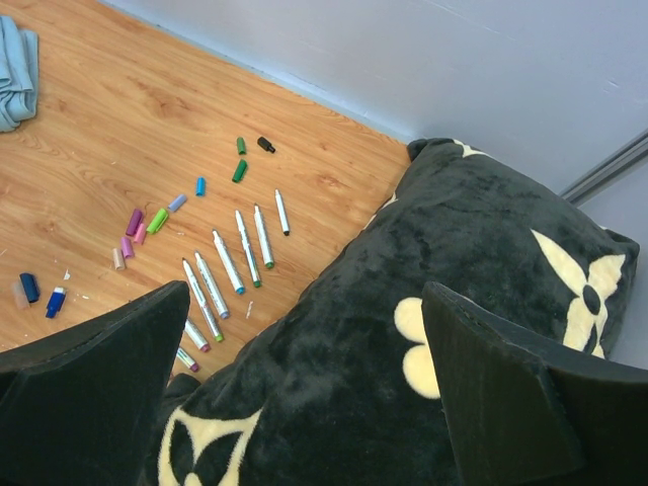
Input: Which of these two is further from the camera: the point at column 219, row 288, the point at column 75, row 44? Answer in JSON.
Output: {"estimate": "point at column 75, row 44"}
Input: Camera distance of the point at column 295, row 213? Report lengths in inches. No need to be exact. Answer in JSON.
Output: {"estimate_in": 25}
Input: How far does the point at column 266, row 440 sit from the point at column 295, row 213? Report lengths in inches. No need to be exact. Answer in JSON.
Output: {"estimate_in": 15}
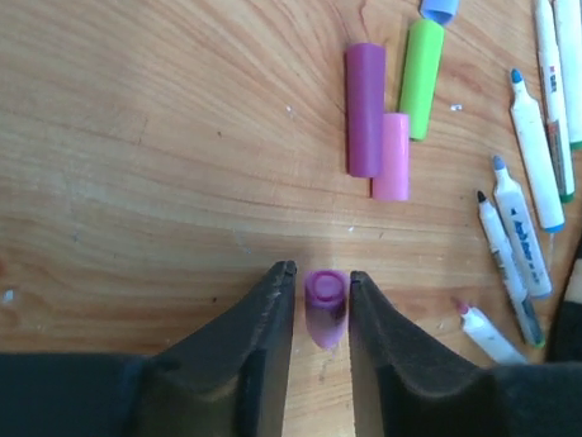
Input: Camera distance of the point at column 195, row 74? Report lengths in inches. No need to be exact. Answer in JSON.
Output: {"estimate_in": 5}
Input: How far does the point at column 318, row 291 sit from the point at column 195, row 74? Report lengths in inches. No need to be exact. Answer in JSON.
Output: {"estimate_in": 3}
